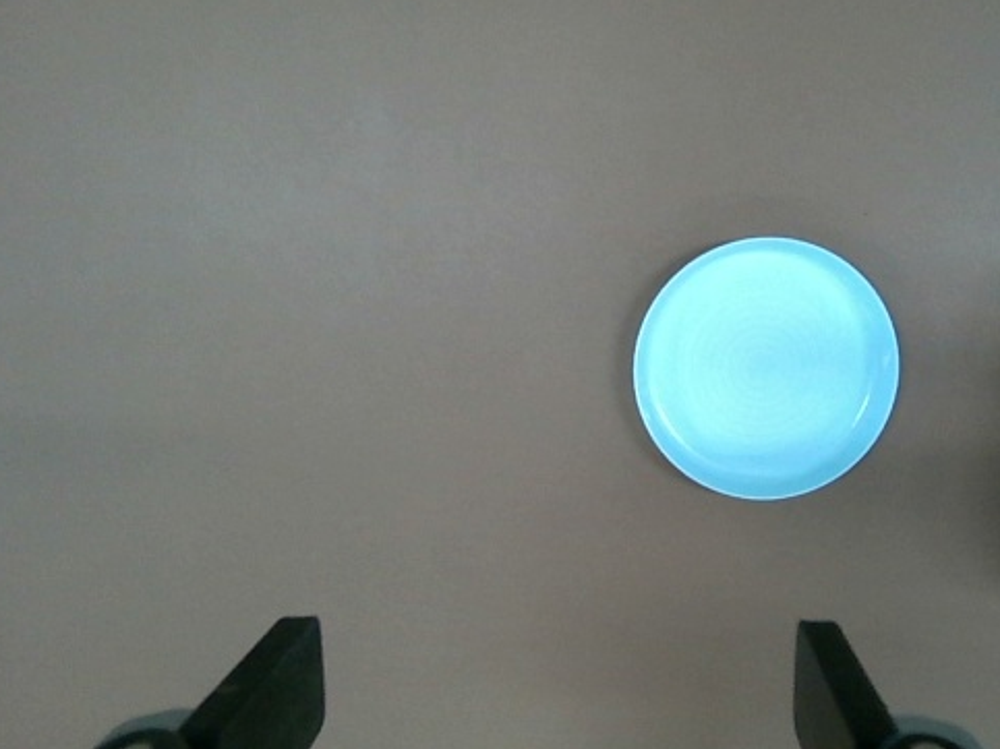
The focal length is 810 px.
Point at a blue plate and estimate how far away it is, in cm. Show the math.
Pixel: (765, 352)
Edge pixels: (634, 369), (897, 369)
Apparent span = 897 - 634 = 263 px
Physical span ≈ 18.4 cm
Depth = focal length * physical span / apparent span = 810 * 18.4 / 263 = 56.7 cm
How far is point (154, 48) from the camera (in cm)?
56.0
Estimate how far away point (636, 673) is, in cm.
60.8
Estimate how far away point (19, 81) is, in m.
0.56
